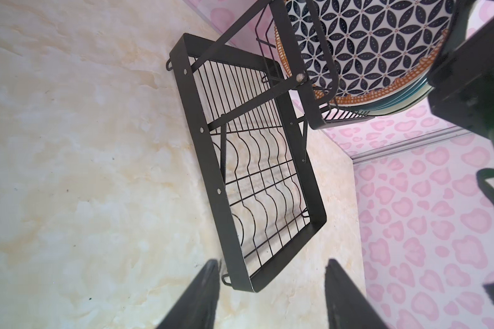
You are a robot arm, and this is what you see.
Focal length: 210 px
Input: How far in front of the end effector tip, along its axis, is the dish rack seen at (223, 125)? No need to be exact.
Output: It's 9 in.
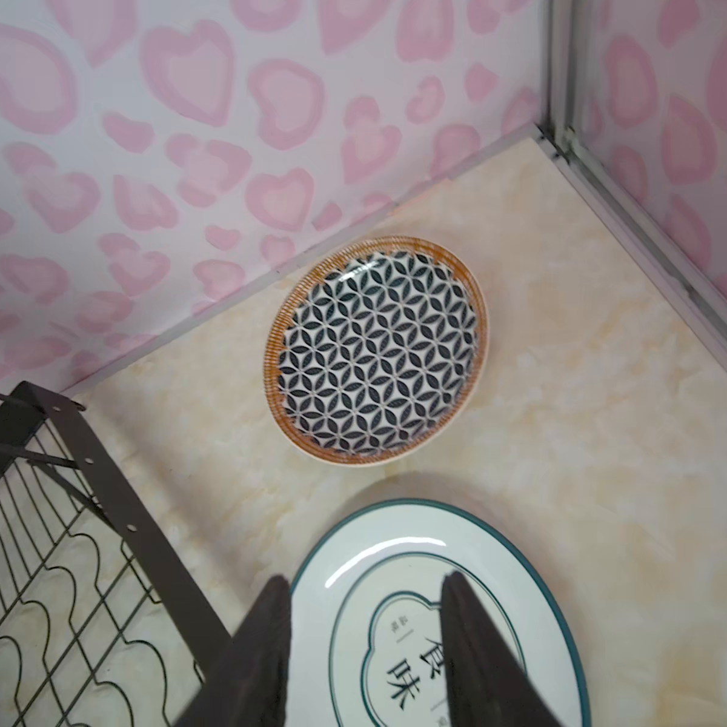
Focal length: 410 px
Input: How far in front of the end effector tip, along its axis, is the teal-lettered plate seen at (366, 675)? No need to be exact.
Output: It's 4 in.
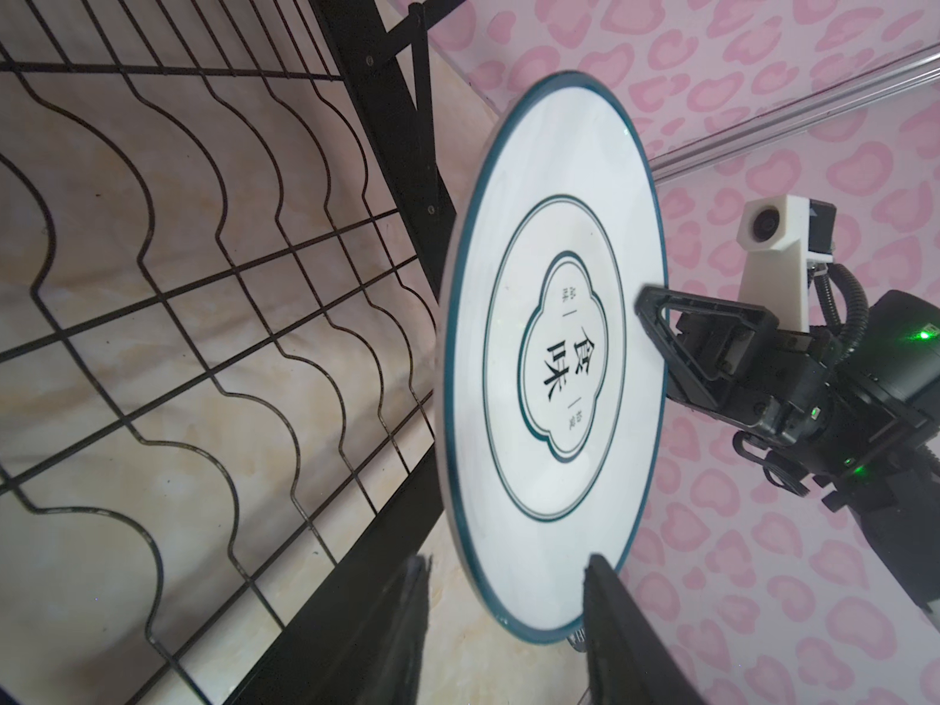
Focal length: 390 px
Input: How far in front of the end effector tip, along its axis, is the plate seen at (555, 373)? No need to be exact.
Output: It's 3 in.
